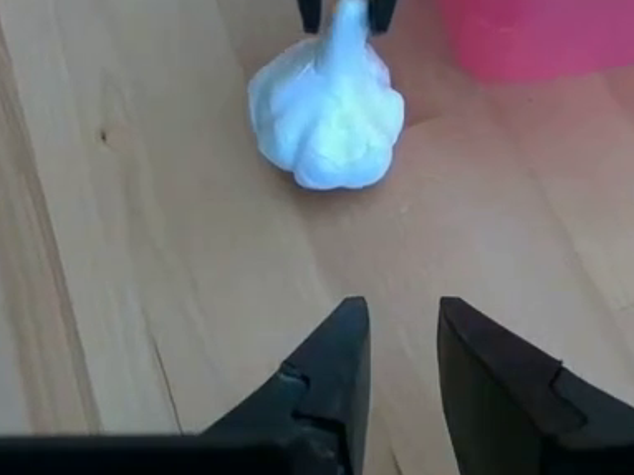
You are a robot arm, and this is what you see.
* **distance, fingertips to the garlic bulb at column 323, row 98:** 96 millimeters
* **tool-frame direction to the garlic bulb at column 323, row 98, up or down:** up
